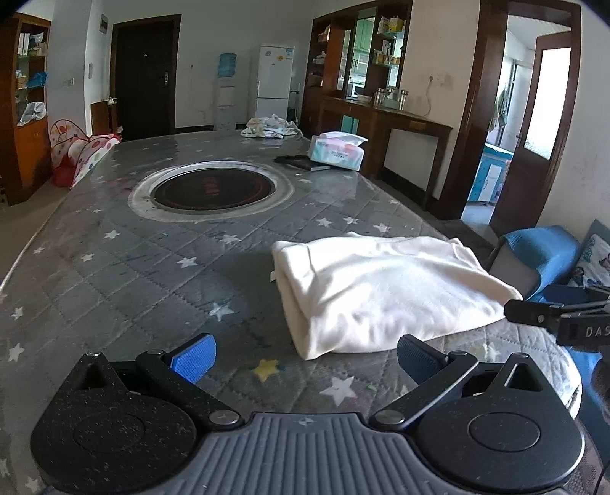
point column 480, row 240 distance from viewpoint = 198 cm.
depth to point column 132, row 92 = 299 cm.
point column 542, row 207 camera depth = 128 cm.
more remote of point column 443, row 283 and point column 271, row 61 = Point column 271, row 61.
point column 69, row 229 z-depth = 33 cm.
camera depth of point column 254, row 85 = 338 cm.
